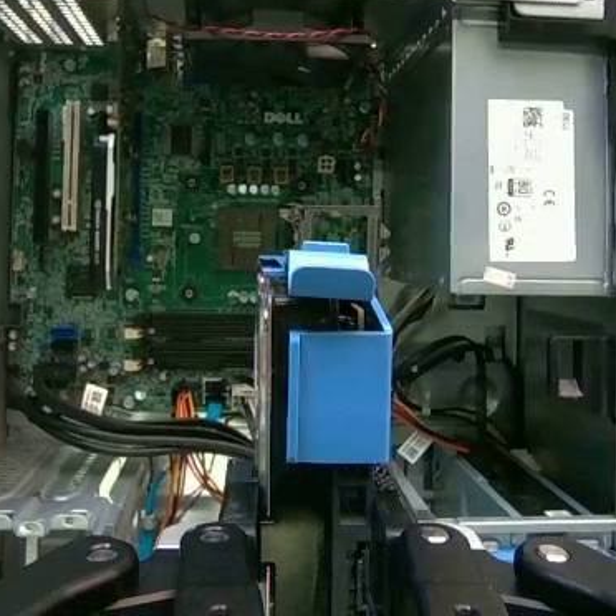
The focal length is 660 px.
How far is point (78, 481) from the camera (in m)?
0.36
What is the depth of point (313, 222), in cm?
44.8
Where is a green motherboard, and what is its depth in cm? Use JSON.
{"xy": [169, 164], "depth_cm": 44.6}
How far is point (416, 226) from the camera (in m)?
0.37
